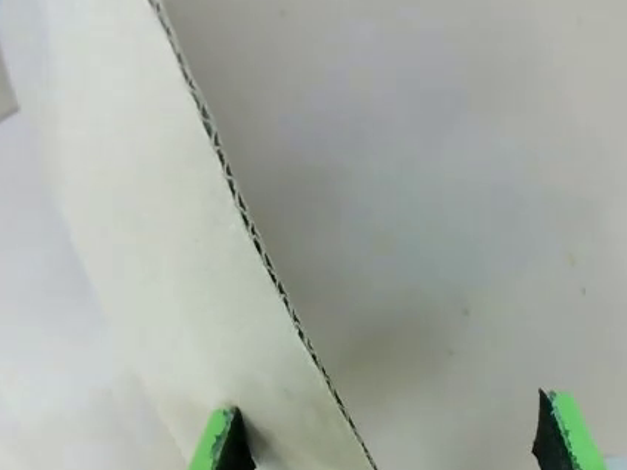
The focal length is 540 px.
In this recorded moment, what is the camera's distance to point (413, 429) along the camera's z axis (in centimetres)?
31.2

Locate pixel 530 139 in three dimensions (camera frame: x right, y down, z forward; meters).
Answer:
(0.133, -0.062, 0.313)

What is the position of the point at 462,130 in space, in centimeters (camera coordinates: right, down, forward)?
(8.8, -6.4, 31.1)

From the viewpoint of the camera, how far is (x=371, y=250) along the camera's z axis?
1.014 ft

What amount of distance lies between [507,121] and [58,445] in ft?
1.139

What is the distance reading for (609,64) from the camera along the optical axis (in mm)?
315

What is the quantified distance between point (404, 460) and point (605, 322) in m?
0.162

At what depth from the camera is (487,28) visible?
310mm

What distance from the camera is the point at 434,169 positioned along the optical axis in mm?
310

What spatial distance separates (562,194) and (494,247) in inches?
2.30

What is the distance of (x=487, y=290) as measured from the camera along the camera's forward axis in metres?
0.313

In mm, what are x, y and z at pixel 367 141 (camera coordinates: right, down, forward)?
(30, -55, 308)

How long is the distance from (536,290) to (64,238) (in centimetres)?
28.9

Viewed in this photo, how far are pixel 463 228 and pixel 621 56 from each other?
6.77 inches

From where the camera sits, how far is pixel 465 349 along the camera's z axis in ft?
1.026

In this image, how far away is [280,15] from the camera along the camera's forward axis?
30.4 cm

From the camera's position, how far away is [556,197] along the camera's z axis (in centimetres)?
31.4

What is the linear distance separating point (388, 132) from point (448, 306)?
0.109 m
